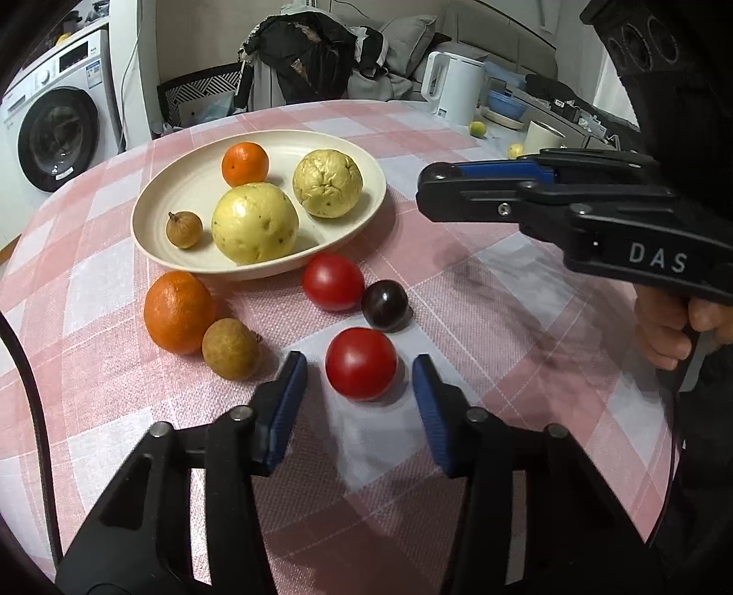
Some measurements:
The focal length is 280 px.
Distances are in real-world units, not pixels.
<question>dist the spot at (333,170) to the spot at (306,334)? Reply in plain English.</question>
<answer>About 4.0 inches, straight-line.</answer>
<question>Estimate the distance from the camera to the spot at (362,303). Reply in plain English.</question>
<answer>Looks like 5.8 inches.</answer>
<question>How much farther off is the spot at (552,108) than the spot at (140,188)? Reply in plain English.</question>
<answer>Looks like 25.3 inches.</answer>
